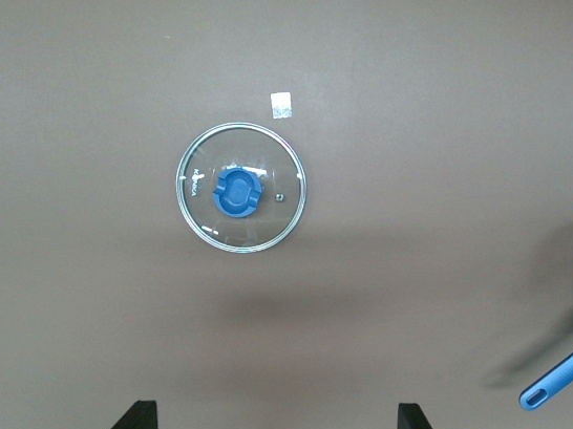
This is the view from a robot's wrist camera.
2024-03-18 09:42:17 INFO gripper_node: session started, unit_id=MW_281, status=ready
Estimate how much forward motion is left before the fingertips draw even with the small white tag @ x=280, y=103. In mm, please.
378 millimeters
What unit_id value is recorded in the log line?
The unit_id recorded in the log line is MW_281.
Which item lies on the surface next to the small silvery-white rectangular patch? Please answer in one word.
Lid
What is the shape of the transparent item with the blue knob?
The transparent item with the blue knob is circular.
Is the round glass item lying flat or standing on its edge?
Lying flat
